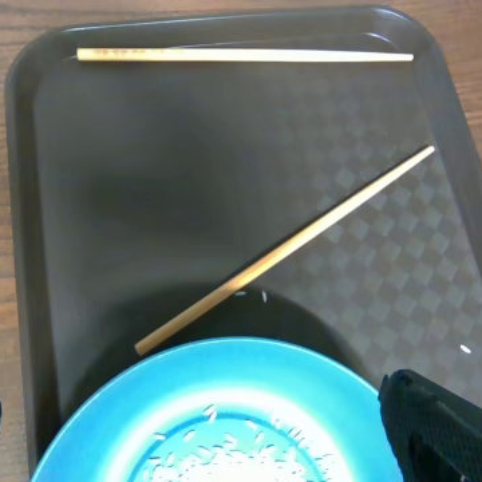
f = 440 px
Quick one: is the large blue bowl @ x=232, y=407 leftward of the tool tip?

No

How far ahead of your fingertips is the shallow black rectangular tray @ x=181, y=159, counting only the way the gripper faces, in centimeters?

20.8 centimeters

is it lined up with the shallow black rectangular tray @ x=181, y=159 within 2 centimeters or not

Yes

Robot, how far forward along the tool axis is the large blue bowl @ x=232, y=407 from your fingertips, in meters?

0.106 meters

